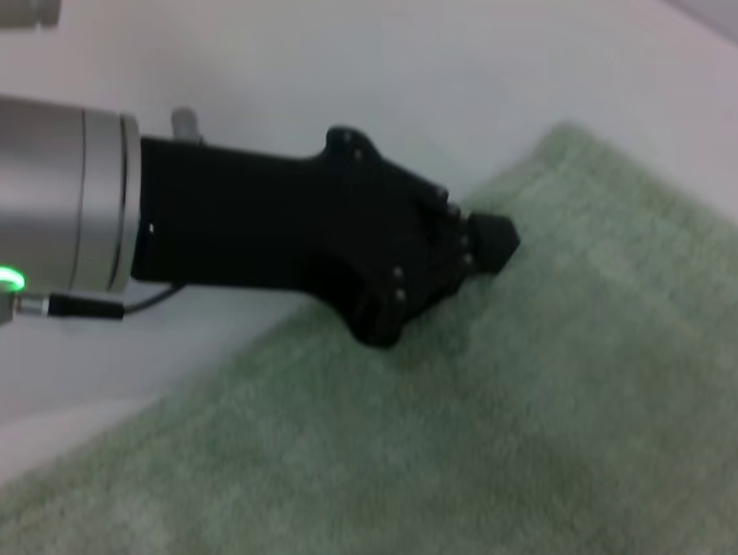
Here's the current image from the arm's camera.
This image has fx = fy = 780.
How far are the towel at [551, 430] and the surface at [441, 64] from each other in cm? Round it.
~20 centimetres

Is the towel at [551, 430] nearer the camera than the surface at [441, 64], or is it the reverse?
The towel at [551, 430]

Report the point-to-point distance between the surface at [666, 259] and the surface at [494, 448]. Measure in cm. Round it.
~11 centimetres

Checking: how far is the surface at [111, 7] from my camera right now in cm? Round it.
~43 centimetres

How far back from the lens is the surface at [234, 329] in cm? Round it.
~31 centimetres

